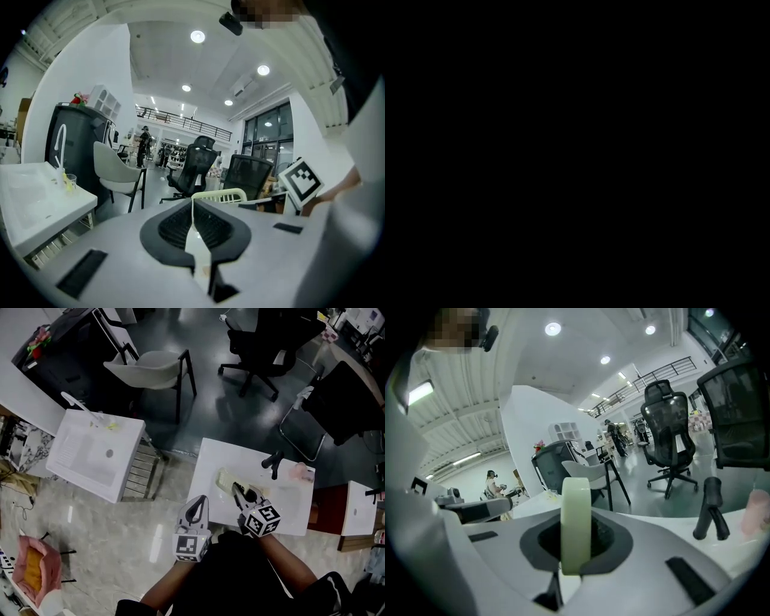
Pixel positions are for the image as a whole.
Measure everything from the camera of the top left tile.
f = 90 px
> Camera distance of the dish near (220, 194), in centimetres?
18.7 cm
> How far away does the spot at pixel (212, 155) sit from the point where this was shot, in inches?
50.0 in
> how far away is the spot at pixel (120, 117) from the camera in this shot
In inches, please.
98.3 in
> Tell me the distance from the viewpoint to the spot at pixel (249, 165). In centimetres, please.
90.6 cm
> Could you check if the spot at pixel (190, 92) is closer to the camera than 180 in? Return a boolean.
False
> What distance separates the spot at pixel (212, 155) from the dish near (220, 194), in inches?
43.7 in
